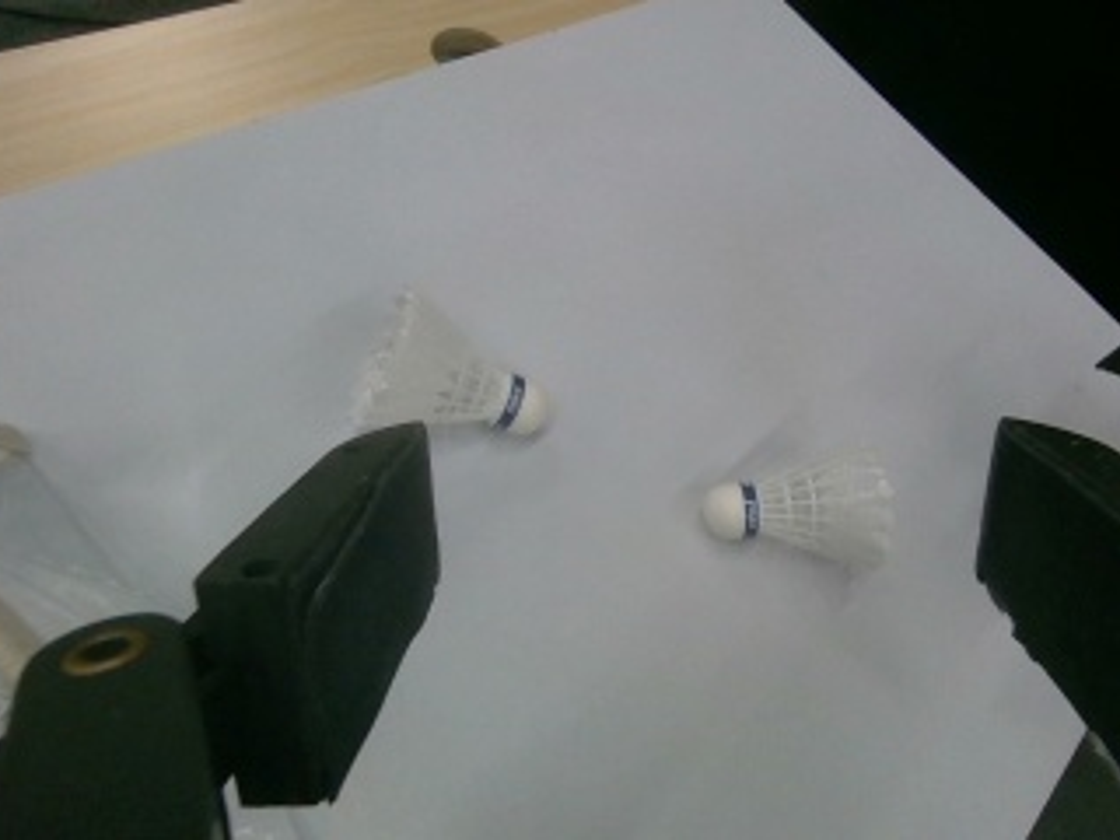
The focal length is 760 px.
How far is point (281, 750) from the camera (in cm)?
6.7
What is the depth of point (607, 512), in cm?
34.7
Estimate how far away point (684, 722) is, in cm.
31.6
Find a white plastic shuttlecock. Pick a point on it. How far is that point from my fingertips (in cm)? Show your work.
Where the fingertips would meet: pixel (699, 470), depth ~ 11.4 cm
White plastic shuttlecock: pixel (817, 505), depth ~ 33.7 cm
Ahead = object depth - fingertip depth = 33.7 - 11.4 = 22.3 cm
Right of the fingertips ~ 7.1 cm
Down from the fingertips ~ 3.0 cm
Distance = sqrt(ahead**2 + right**2 + down**2) = sqrt(22.3**2 + 7.1**2 + 3.0**2) = 23.6 cm
